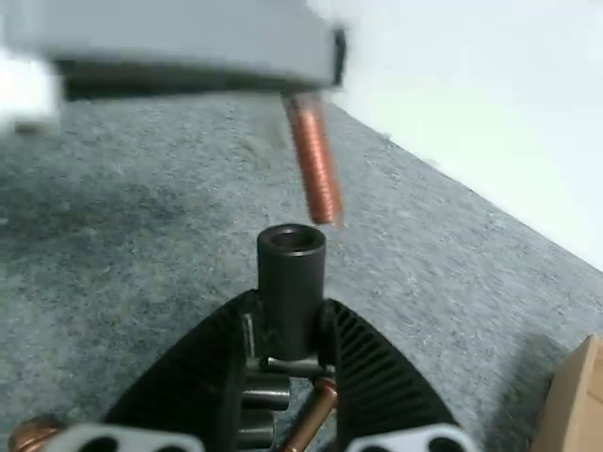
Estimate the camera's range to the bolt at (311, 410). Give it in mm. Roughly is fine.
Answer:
215 mm
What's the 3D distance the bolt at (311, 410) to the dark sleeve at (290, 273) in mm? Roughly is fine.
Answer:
127 mm
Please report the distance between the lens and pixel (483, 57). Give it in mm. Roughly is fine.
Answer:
415 mm
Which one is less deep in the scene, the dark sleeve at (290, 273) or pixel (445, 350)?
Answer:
the dark sleeve at (290, 273)
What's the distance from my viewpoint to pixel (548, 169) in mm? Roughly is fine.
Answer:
416 mm
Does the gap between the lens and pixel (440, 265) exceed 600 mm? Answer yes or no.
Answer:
no
